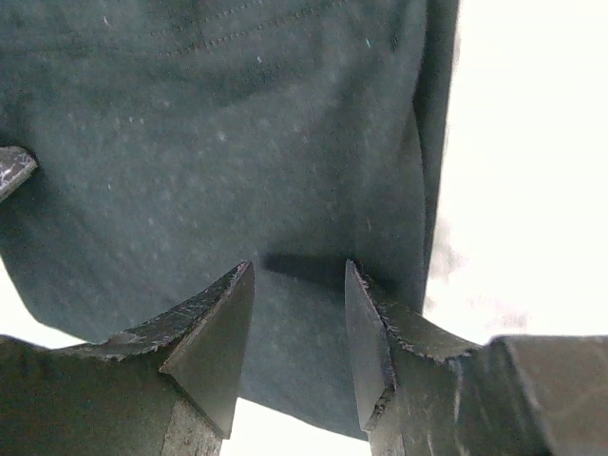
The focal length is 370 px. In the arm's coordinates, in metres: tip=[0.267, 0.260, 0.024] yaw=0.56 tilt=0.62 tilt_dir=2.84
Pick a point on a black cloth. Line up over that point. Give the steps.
Black cloth: pixel (210, 135)
Going straight down, the gripper lands at: (304, 265)
Error right in the picture ≈ -0.041 m
Error up in the picture ≈ 0.050 m
Picture right, in the arm's axes = (cos(yaw), sin(yaw)) = (cos(0.56), sin(0.56)) = (0.847, 0.531)
Picture up, in the arm's axes = (-sin(yaw), cos(yaw)) = (-0.531, 0.847)
Move = error right × picture right + error up × picture up = -0.041 × (0.847, 0.531) + 0.050 × (-0.531, 0.847) = (-0.061, 0.021) m
New position = tip + move = (0.267, 0.260) + (-0.061, 0.021) = (0.206, 0.281) m
Length of the move = √((-0.061)² + 0.021²) = 0.065 m
Lined up before moving (within 0.02 m)? 0.065 ≥ 0.02, so no
